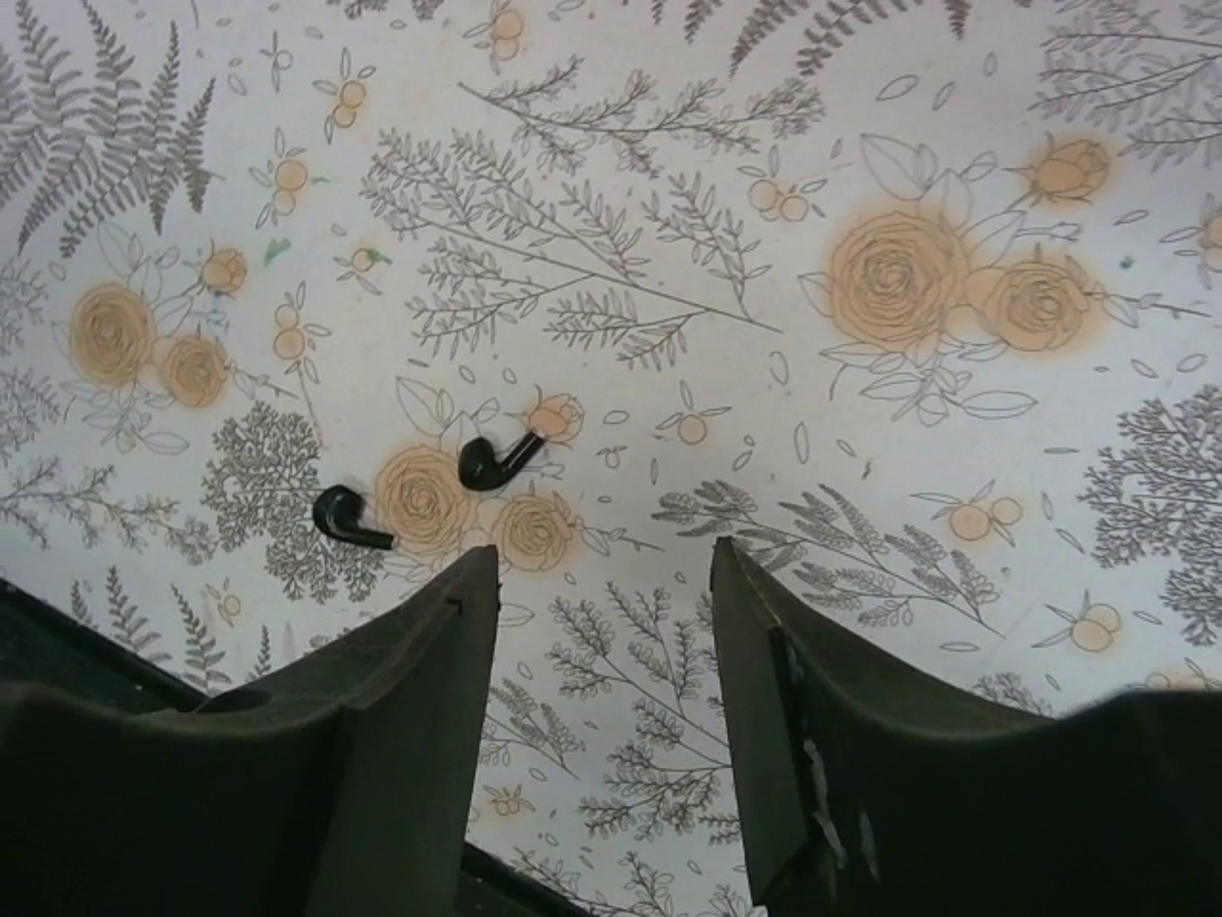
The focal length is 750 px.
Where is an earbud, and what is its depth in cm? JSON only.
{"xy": [482, 472], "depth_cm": 24.9}
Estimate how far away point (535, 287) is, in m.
0.253
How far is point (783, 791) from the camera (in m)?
0.087
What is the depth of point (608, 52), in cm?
24.4
